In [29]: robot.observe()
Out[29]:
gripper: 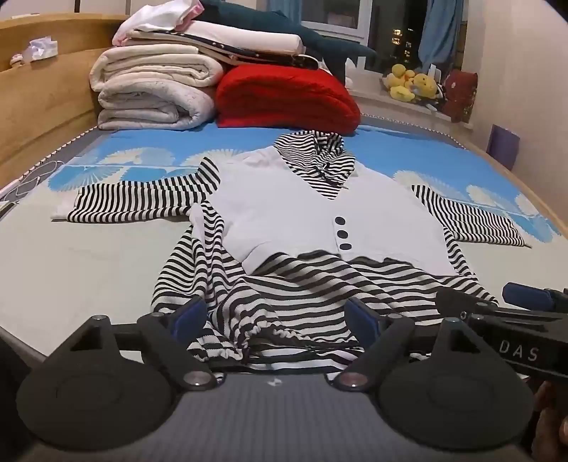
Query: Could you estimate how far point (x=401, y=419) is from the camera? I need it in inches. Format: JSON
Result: {"value_in": 1.7}
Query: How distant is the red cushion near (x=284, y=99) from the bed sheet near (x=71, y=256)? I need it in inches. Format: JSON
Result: {"value_in": 33.7}
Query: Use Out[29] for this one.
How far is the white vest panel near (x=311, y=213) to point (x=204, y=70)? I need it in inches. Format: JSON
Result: {"value_in": 31.4}
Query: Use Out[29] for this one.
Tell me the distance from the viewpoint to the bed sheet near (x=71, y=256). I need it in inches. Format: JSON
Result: {"value_in": 14.0}
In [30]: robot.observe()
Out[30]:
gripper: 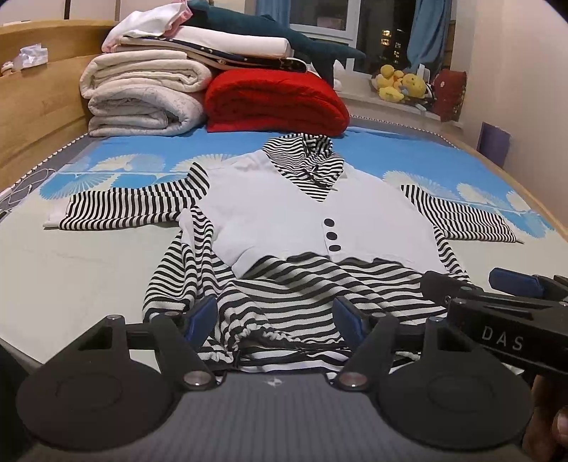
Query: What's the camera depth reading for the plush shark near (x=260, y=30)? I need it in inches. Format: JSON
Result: {"value_in": 34.8}
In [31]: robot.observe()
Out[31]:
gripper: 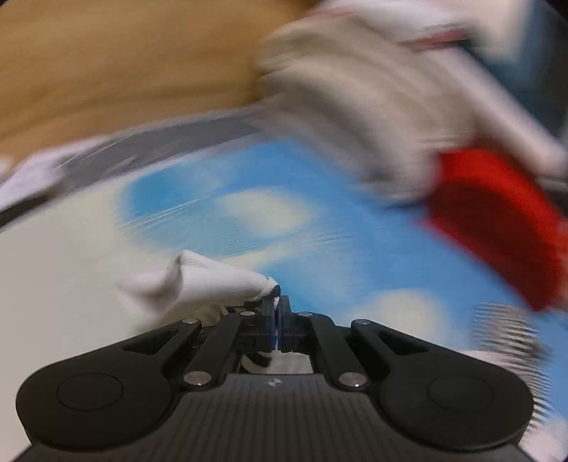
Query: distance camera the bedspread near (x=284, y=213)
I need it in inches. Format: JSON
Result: {"value_in": 17.8}
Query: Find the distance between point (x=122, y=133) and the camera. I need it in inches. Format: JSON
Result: {"value_in": 20.3}
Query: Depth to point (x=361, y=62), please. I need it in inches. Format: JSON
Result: {"value_in": 21.7}
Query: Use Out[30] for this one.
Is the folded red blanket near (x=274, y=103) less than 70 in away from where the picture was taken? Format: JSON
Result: {"value": true}
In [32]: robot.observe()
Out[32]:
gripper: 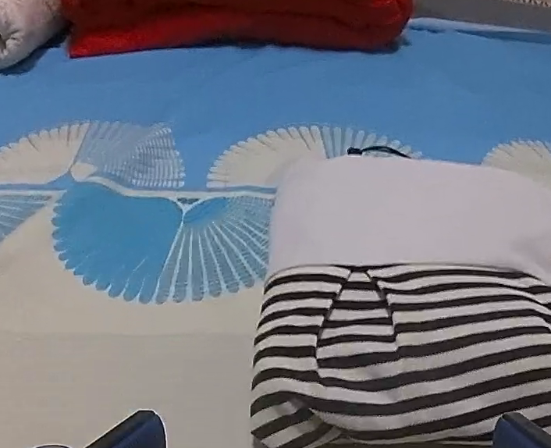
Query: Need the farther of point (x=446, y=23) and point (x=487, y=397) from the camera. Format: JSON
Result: {"value": "point (x=446, y=23)"}
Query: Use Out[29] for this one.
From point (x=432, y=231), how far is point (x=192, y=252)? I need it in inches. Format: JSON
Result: {"value_in": 18.3}
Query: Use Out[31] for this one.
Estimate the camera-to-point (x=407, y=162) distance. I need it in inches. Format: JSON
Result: {"value_in": 21.0}
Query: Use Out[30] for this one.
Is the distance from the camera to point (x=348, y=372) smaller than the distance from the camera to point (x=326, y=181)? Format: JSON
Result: {"value": true}
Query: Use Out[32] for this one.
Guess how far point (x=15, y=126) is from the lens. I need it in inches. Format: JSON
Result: {"value_in": 28.8}
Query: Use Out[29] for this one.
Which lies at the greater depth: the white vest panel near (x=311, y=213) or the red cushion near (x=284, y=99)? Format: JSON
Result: {"value": "red cushion"}
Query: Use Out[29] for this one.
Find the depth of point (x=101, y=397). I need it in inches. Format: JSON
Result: {"value_in": 1.7}
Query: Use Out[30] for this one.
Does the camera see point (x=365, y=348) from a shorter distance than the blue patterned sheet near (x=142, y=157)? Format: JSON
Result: {"value": true}
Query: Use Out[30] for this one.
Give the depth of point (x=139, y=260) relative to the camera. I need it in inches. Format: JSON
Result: {"value_in": 14.6}
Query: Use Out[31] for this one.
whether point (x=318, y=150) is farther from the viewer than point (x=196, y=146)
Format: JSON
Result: {"value": true}
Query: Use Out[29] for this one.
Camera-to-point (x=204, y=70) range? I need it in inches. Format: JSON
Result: {"value_in": 33.8}
